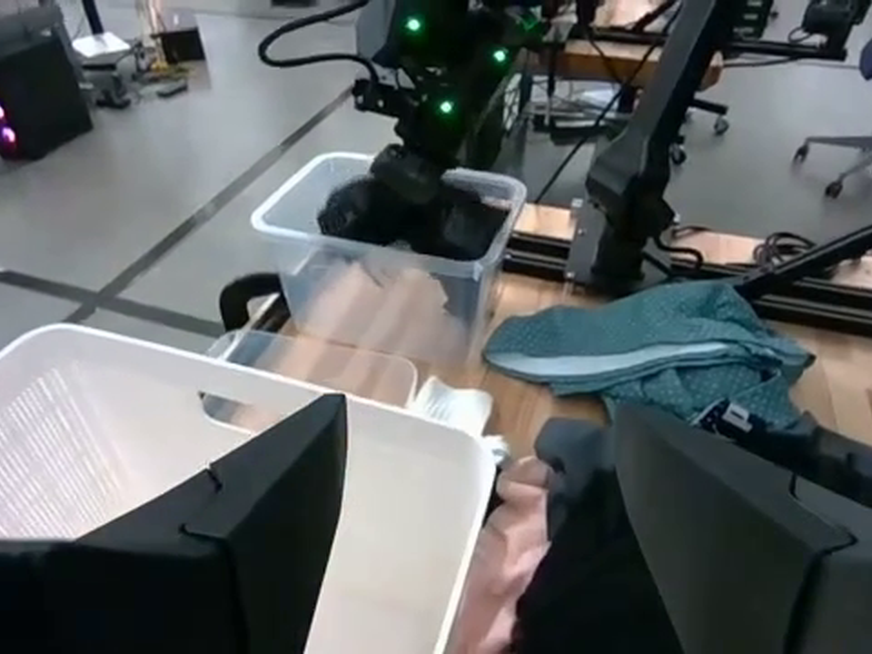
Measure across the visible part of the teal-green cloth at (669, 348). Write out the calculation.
Actual size ≈ 32.6 cm
Endpoints: (494, 334), (811, 360)
Size in pixels = sqrt((811 - 494)^2 + (360 - 334)^2) = 318 px
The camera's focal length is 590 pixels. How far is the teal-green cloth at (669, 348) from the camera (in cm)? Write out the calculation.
Distance = focal length * actual size / size in pixels = 590 * 32.6 / 318 = 60.5 cm
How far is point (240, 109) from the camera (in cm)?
351.6
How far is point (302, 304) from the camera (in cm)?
65.8
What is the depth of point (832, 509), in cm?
6.6
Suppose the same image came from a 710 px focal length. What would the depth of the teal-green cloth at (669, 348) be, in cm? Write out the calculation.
Distance = focal length * actual size / size in pixels = 710 * 32.6 / 318 = 72.8 cm
